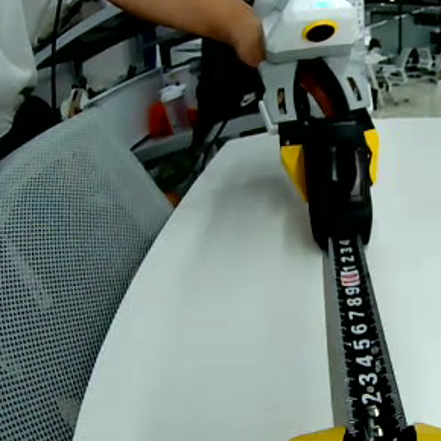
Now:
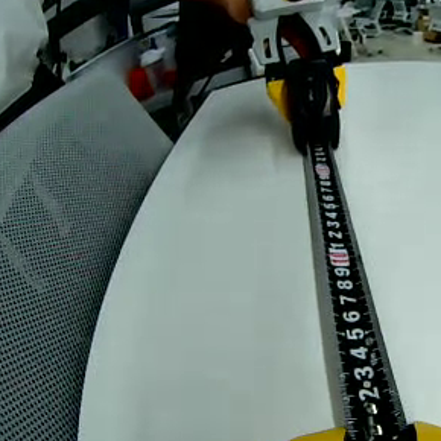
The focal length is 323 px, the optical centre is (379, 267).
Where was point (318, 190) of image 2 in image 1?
[339, 322]
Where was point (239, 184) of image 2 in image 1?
[237, 290]
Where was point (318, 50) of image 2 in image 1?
[346, 108]
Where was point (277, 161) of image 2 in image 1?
[287, 259]
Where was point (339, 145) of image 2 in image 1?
[371, 236]
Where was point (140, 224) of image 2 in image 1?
[118, 325]
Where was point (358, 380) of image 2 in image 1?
moved
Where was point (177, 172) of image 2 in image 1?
[167, 255]
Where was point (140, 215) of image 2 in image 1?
[120, 310]
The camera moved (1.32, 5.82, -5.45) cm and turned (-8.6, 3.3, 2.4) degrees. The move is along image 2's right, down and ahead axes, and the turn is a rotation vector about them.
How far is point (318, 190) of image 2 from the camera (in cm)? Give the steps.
In image 1: (339, 322)
Lens distortion: small
With the camera's turn undone = (339, 322) rotated by (8.6, -3.3, -2.4) degrees = (322, 275)
Parallax in y = 275 - 190 = 85 px
Pixels from centre = 275 - 267 = 8 px
Depth = (focal length * move down - pixels from centre * move ahead) / parallax = (323 * 5.82 - 8 * (-5.45)) / 85 = (1879.86 - (-43.6)) / 85 = 1923.46 / 85 = 22.6 cm
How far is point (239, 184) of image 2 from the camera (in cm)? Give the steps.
In image 1: (237, 290)
Lens distortion: too large to triangulate
Depth by eye ≈ 24.1 cm
